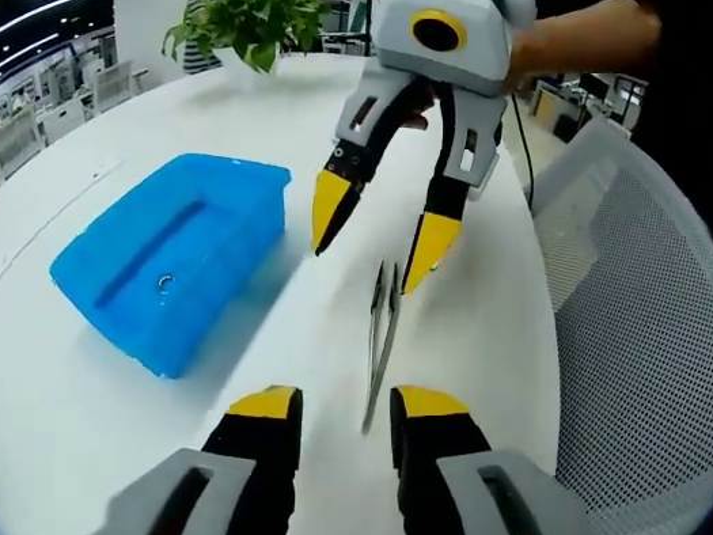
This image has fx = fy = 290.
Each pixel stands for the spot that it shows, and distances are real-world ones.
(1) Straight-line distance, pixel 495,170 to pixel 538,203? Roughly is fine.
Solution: about 3 inches
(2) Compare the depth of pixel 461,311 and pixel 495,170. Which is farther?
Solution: pixel 495,170
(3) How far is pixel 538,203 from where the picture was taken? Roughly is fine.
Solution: about 13 inches
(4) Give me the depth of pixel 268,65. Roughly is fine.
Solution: about 19 inches
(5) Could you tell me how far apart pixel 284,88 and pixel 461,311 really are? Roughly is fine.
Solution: about 27 inches
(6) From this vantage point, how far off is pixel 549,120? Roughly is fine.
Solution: about 147 inches
